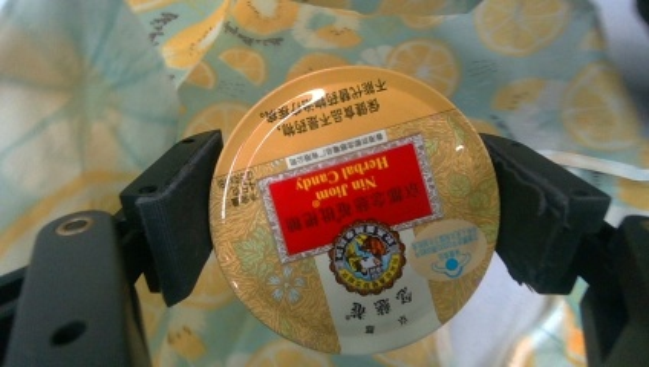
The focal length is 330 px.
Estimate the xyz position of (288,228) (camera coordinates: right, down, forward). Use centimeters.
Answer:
(-0.8, 1.0, 7.2)

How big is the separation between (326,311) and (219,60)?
0.595ft

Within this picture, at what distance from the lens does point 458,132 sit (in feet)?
0.239

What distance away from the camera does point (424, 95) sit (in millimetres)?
72

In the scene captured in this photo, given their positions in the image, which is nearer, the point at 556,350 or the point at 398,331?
the point at 398,331

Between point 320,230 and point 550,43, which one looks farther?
point 550,43

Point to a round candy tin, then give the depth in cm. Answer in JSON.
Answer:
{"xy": [354, 207], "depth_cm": 7.3}

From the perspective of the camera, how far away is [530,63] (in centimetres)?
20.0

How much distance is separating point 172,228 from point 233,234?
0.49 inches

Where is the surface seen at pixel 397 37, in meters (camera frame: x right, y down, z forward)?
(0.048, -0.098, 0.221)

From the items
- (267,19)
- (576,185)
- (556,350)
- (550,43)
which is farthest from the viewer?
(267,19)

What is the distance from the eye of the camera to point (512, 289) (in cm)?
18.0

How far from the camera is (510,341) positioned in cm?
17.1

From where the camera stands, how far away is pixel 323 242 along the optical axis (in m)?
0.073

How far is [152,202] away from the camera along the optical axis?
0.063m

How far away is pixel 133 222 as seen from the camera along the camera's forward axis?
67 mm

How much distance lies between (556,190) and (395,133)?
0.109 feet
